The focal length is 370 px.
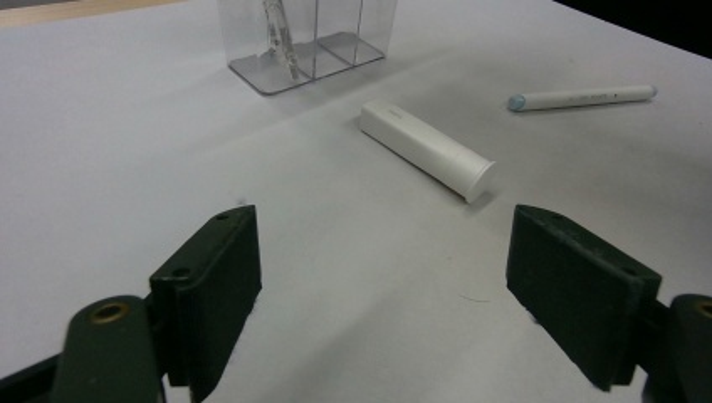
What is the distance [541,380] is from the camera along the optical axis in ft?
0.48

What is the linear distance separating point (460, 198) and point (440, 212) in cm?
1.9

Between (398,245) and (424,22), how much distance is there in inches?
11.88

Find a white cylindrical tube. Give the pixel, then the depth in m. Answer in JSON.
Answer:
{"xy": [429, 150], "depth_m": 0.211}

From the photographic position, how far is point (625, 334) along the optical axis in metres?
0.07

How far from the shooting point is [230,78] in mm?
275

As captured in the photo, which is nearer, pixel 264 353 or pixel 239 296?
pixel 239 296

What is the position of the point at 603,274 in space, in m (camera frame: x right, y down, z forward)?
(0.046, 0.014, 0.068)

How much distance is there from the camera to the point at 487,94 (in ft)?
0.99

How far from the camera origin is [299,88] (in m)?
0.28

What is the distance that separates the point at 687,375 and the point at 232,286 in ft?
0.26

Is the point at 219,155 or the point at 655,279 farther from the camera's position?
the point at 219,155

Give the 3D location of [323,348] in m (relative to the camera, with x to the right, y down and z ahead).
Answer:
(-0.013, 0.059, 0.146)

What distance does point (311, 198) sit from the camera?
0.20m

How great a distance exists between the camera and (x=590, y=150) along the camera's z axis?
26.3cm

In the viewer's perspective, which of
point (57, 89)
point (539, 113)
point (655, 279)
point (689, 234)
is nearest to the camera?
point (655, 279)

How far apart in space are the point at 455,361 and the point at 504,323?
31 millimetres

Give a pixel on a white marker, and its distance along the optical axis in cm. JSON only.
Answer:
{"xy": [581, 98], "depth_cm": 29.4}

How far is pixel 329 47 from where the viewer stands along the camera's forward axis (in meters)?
0.27
